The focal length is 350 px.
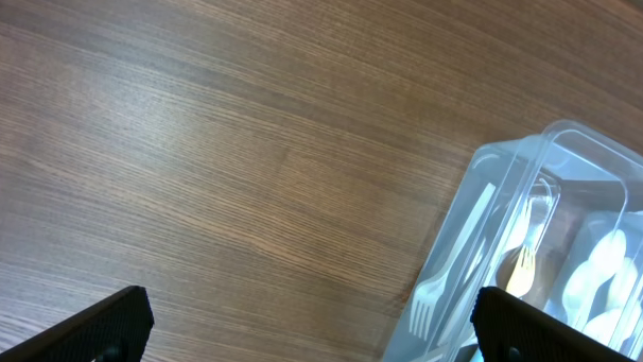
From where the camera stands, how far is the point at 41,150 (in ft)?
0.931

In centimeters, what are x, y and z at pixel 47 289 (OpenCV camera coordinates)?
(-23.7, 9.4, 29.0)

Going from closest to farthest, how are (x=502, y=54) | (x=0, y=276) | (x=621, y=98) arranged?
(x=0, y=276)
(x=502, y=54)
(x=621, y=98)

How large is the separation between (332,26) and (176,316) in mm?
303

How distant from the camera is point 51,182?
11.27 inches

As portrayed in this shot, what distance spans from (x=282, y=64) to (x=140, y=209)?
181 mm

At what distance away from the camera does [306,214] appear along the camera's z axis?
1.064ft

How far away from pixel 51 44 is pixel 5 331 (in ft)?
0.810

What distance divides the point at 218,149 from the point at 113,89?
0.101 m

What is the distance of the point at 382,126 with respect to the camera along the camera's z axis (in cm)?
33.1

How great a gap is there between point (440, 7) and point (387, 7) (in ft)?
0.177

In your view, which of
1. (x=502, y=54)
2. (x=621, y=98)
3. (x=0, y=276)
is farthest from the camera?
(x=621, y=98)

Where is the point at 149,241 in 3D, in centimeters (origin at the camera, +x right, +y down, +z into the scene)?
(-15.3, 5.4, 30.2)

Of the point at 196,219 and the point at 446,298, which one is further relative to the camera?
the point at 446,298

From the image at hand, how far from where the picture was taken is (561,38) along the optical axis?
14.06 inches

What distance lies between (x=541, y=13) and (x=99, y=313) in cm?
43.8

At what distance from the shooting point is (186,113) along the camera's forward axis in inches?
11.86

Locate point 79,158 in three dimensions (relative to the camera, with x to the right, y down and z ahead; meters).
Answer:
(-0.207, -0.019, 0.289)

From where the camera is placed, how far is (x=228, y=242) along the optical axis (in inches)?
12.36

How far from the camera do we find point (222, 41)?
0.303 m

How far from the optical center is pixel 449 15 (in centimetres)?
33.6

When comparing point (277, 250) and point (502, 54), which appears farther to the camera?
point (502, 54)

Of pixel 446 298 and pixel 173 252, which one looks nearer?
pixel 173 252
